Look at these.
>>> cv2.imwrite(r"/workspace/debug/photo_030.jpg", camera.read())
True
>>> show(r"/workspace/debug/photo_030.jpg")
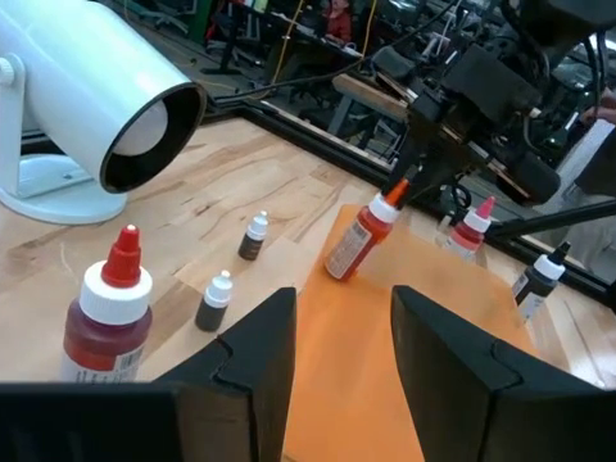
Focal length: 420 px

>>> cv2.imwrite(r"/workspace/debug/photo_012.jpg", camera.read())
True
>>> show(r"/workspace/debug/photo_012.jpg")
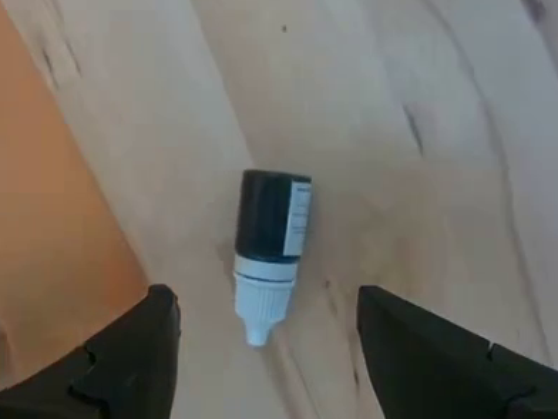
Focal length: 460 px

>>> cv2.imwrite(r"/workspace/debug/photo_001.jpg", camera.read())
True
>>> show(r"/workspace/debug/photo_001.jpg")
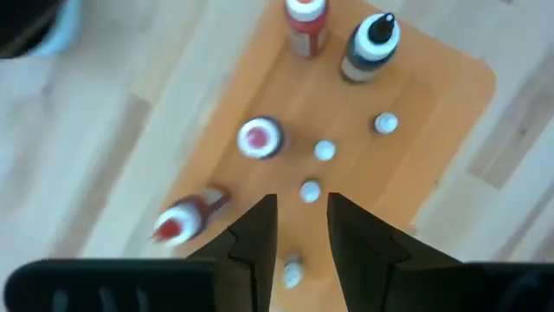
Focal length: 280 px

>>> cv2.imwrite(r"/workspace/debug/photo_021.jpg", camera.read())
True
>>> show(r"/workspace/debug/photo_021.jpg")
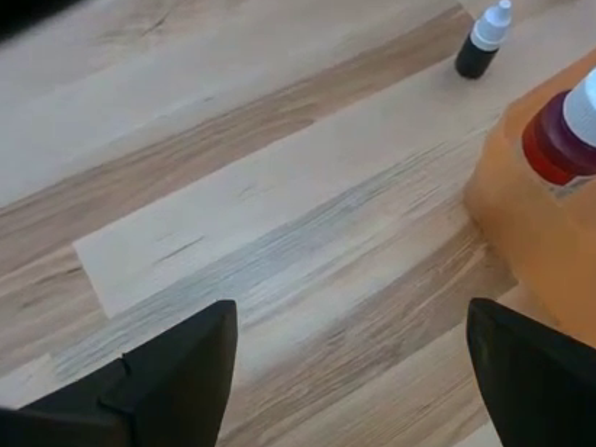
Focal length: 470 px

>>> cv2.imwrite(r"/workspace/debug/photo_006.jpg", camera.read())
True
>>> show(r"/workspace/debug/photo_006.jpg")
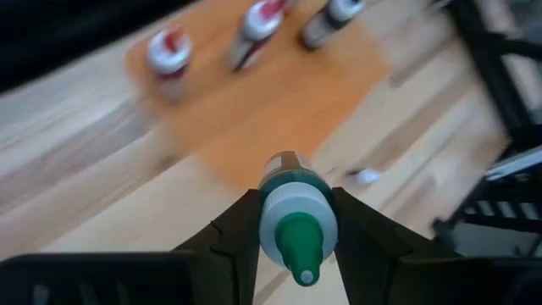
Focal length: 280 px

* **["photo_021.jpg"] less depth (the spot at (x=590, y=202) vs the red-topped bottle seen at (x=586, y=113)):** The red-topped bottle seen at (x=586, y=113).
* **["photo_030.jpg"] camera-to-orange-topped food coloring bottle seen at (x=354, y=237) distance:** 40.0 centimetres.
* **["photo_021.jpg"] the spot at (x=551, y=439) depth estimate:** 7.2 centimetres.
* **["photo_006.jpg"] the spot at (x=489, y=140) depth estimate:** 53.3 centimetres.
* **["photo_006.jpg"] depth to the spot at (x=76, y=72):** 27.3 centimetres.
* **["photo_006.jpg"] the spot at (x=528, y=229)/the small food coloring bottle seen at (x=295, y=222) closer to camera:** The small food coloring bottle seen at (x=295, y=222).
